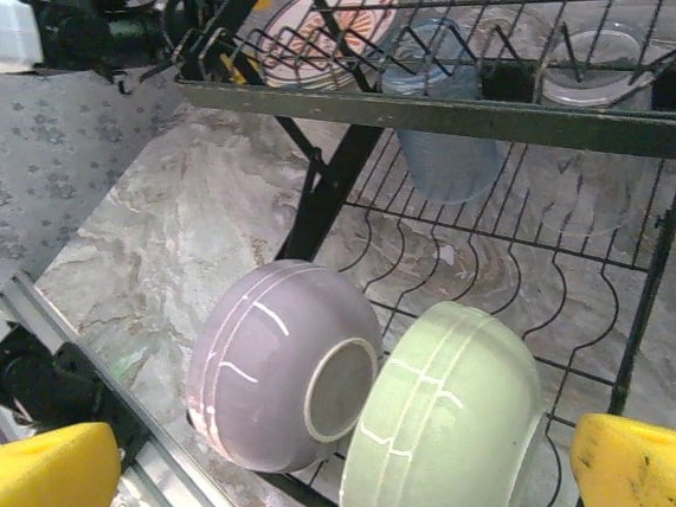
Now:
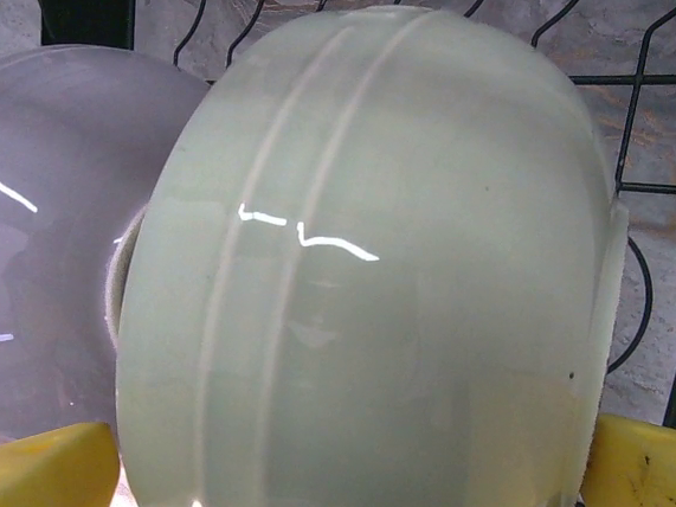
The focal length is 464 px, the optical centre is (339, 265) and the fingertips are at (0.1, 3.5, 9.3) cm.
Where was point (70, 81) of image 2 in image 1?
[328, 282]
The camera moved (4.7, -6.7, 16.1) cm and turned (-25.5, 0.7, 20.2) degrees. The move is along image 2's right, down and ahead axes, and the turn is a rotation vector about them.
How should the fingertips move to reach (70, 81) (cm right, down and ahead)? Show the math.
In image 1: (328, 282)
Lens distortion: small
Corrected for the turn = (328, 282) rotated by (25.5, -0.7, -20.2) degrees = (290, 73)
Parallax in x = 290 - 70 = 220 px
Pixels from centre = 290 - 339 = -49 px
Depth = (focal length * move right - pixels from centre * move ahead) / parallax = (464 * 4.7 - (-49) * 16.1) / 220 = (2180.8 - (-788.9)) / 220 = 2969.7 / 220 = 13.5 cm
Right of the camera = (x - centre x) * depth / focal length = (70 - 339) * 13.5 / 464 = -7.8 cm
Down from the camera = (y - centre y) * depth / focal length = (81 - 265) * 13.5 / 464 = -5.4 cm
From the fingertips = (right, down, depth) - fingertips = (-7.8, -5.4, 13.5) - (0.1, 3.5, 9.3) = (-7.9, -8.9, 4.2) cm
Is that point where the fingertips would close? no
